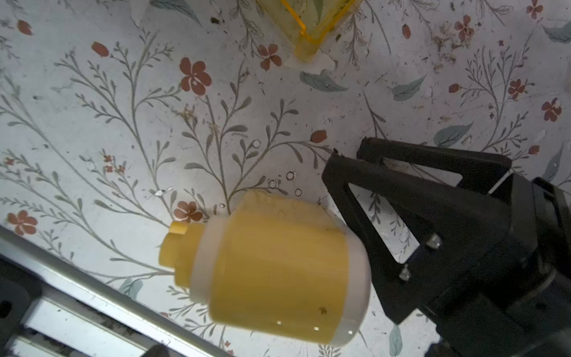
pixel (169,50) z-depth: 16.6 centimeters
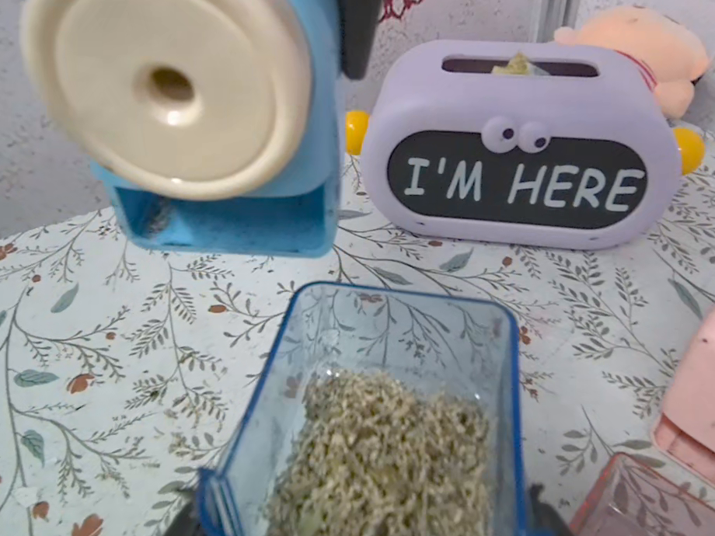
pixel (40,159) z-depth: 44.1 centimeters
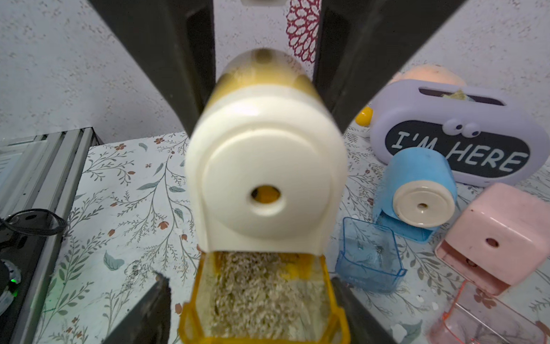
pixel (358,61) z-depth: 6.5 centimeters
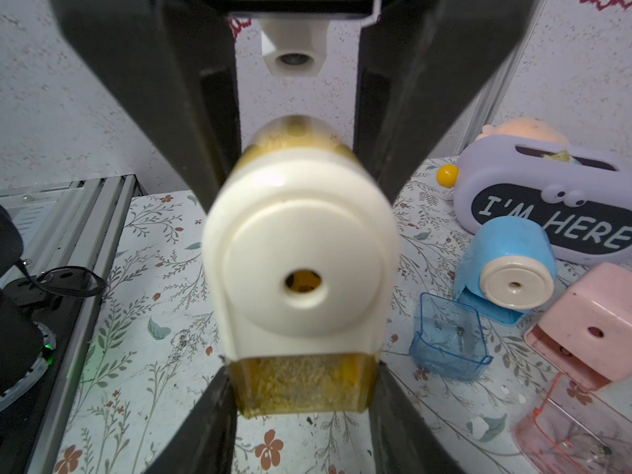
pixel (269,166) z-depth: 5.2 centimeters
